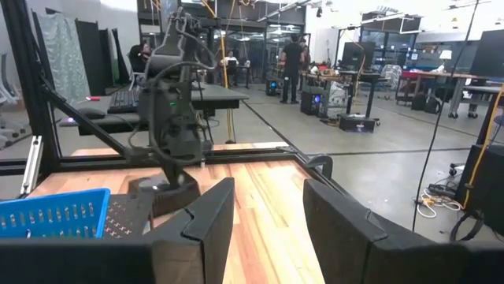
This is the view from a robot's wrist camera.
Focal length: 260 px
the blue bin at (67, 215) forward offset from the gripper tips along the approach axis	11.4 centimeters
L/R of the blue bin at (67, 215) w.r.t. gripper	left
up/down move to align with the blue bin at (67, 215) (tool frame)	down 10.0 centimeters
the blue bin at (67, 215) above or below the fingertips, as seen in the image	below
